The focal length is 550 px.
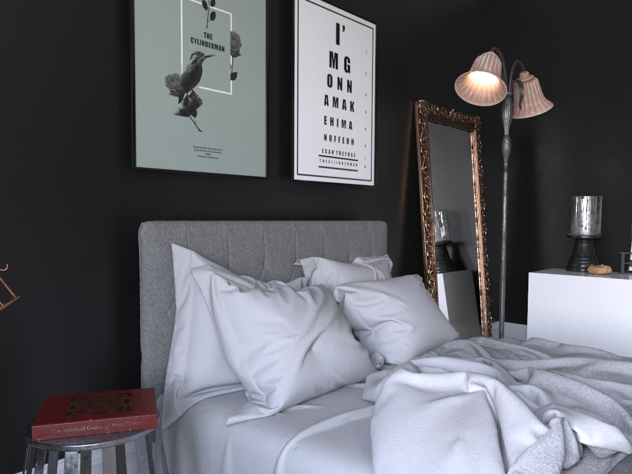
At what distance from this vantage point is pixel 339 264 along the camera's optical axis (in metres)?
3.00

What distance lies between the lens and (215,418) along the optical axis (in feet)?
6.80

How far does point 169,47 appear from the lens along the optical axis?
2.47 meters

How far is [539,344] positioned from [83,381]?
84.0 inches

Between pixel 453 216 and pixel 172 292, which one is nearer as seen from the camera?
pixel 172 292

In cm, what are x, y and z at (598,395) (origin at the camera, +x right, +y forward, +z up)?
(94, 182, -49)

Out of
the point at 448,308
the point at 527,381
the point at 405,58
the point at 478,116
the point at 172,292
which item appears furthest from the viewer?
the point at 478,116

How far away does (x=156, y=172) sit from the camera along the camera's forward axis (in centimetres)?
250

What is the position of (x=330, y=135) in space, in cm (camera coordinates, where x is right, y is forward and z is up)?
(9, 330, 68)

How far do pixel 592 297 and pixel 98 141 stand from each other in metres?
3.60

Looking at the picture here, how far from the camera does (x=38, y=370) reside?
84.8 inches

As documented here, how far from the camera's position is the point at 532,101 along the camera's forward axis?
12.7 feet

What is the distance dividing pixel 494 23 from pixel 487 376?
4.20 m

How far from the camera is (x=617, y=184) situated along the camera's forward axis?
4.56 metres

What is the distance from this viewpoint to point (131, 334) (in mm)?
2441

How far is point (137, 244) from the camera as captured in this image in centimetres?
244

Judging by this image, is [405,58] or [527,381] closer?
[527,381]

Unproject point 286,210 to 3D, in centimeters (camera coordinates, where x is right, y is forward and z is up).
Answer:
(-17, 312, 22)

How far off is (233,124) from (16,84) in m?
1.00

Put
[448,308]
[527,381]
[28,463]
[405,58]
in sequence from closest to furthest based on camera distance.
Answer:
1. [28,463]
2. [527,381]
3. [405,58]
4. [448,308]

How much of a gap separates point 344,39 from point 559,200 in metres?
2.65

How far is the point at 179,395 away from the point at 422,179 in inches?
98.9
